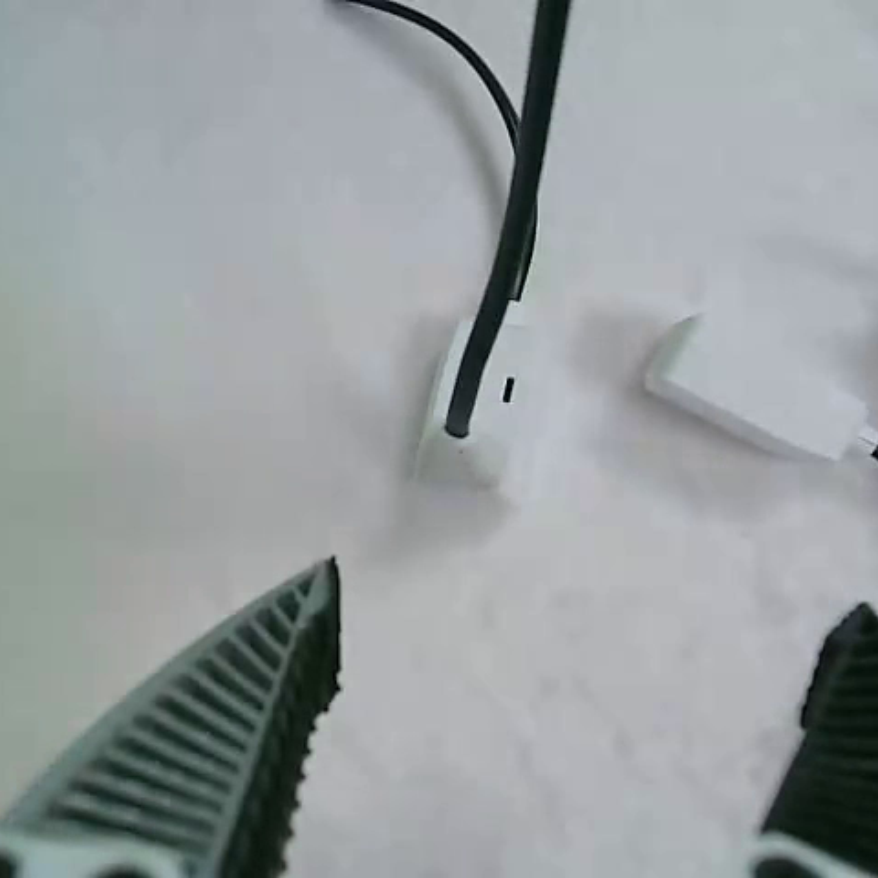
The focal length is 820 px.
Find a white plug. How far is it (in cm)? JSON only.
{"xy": [725, 375], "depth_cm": 21.6}
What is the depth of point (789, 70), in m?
0.228
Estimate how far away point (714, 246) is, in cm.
23.0
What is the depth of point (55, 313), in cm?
26.7
